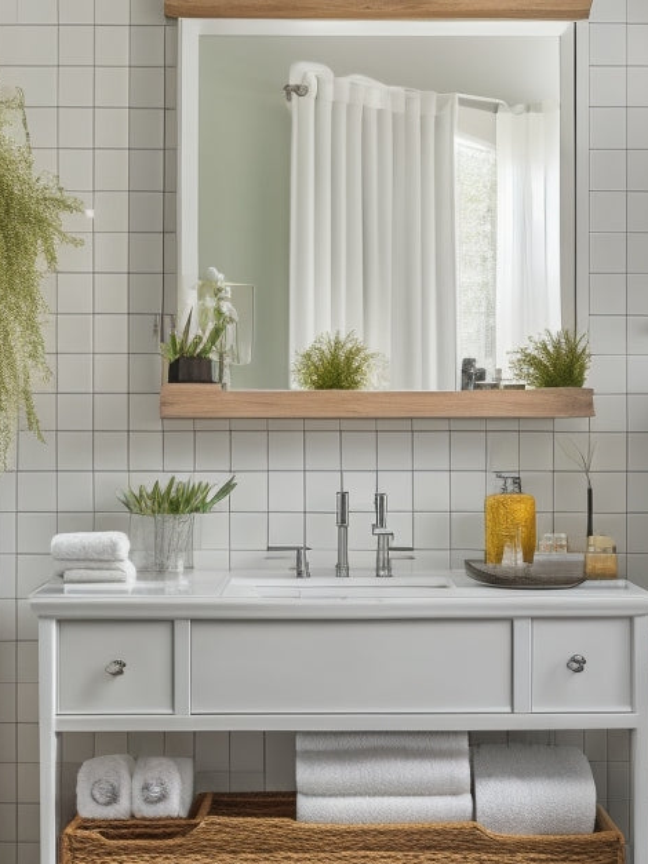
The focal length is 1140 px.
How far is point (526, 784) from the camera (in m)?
2.37
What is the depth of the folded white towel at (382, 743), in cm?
234.2
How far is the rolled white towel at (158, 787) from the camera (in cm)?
236.5
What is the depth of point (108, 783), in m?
2.37
